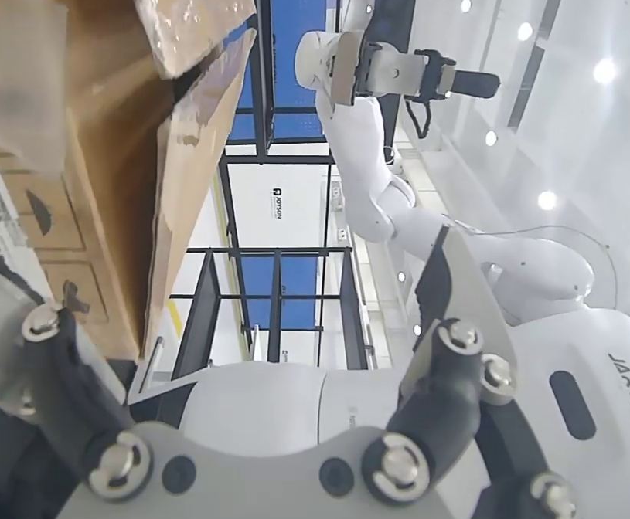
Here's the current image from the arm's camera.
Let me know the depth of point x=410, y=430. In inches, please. approximately 2.7 in
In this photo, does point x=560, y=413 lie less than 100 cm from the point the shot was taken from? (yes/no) yes
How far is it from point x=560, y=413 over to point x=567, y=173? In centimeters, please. approximately 520.8 cm
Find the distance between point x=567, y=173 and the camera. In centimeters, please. approximately 465.7 cm
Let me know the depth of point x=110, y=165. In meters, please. approximately 0.125 m
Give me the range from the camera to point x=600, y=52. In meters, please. approximately 3.996 m
